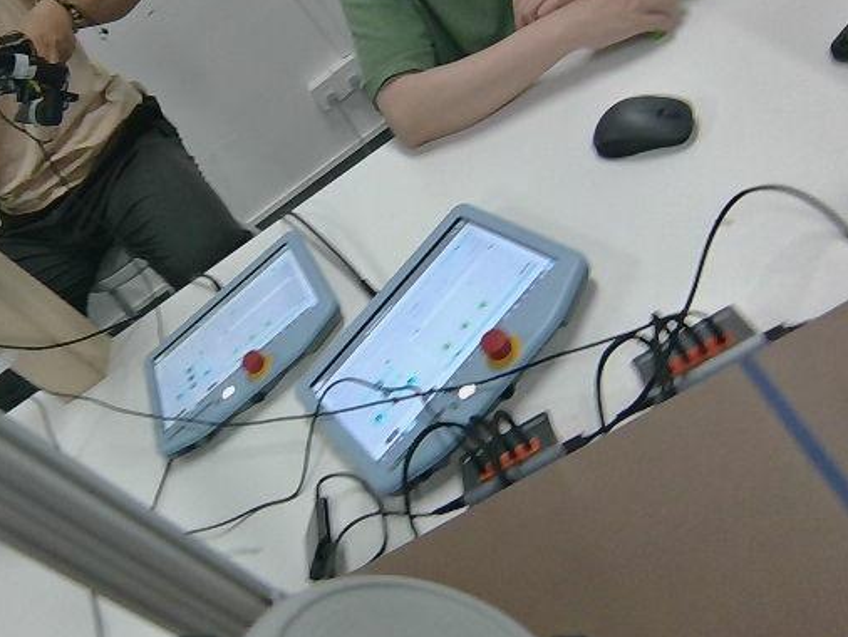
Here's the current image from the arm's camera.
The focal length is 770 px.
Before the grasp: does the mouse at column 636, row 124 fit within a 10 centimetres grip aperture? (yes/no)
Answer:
Yes.
